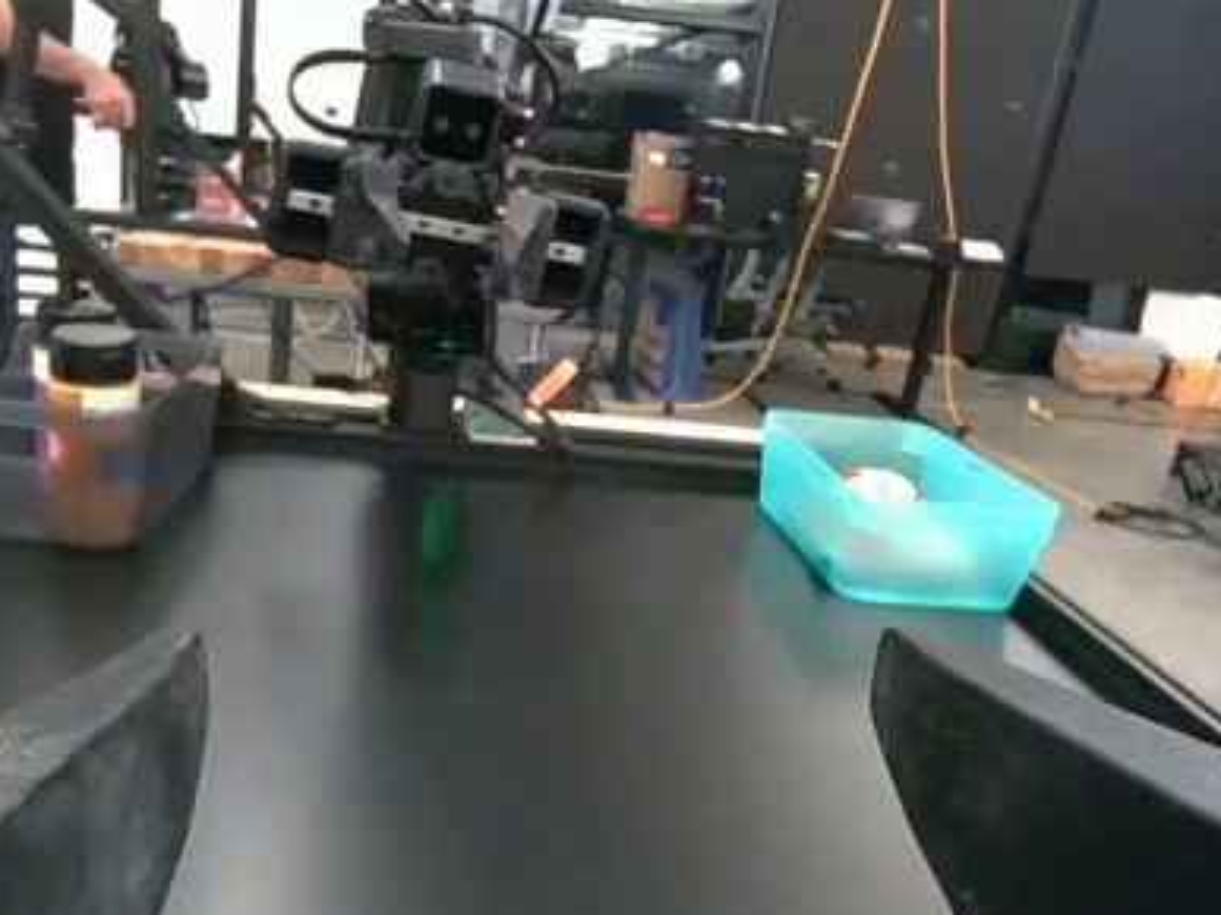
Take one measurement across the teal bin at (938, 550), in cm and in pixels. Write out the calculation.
Physical size: about 18.7 cm
Edge pixels: (761, 499), (1056, 527)
Apparent size = sqrt((1056 - 761)^2 + (527 - 499)^2) = 296 px
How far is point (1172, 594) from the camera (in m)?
2.872
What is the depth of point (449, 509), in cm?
67.4
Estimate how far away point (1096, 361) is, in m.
4.912
